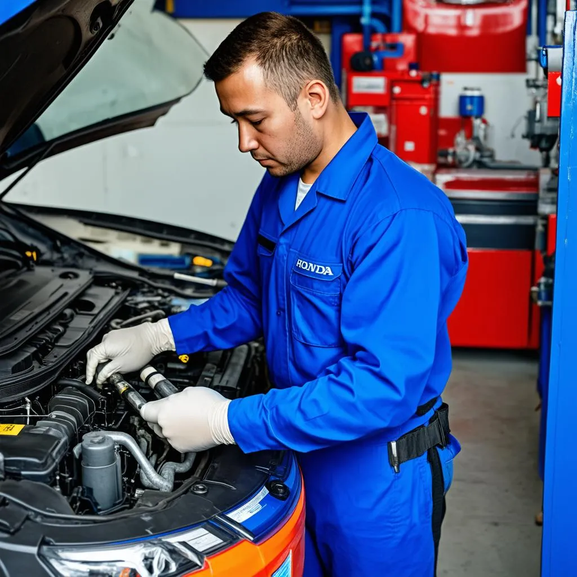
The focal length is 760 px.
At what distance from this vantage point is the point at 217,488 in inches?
58.0

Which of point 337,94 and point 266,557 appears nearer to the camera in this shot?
point 266,557

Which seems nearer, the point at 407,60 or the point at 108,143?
the point at 407,60

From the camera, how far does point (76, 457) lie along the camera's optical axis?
1.48m

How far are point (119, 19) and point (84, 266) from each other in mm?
1303

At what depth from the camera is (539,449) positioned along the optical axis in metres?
3.41

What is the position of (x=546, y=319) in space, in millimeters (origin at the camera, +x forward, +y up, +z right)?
(3029, -123, 1033)

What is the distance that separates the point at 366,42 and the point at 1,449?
4.24 meters

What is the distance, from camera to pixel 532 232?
14.9 ft

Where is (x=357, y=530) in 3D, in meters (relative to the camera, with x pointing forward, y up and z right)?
(1.69, -0.54, 0.15)

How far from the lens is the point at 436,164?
5.05m

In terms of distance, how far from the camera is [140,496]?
1.47 meters

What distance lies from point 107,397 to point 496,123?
427 cm

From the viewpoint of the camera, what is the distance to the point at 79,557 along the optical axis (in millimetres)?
1200

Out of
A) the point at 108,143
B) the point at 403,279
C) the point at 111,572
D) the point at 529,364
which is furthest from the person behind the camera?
the point at 108,143

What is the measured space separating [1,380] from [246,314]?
25.6 inches

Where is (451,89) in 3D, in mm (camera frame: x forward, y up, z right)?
(5332, 1401, 1148)

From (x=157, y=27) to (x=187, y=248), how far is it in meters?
0.96

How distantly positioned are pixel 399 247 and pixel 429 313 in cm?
15

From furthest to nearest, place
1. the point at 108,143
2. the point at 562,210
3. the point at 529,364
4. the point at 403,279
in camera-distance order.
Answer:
the point at 108,143 → the point at 529,364 → the point at 562,210 → the point at 403,279

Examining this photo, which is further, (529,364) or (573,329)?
(529,364)

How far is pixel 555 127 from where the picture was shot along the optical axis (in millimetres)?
3102

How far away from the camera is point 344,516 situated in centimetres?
170
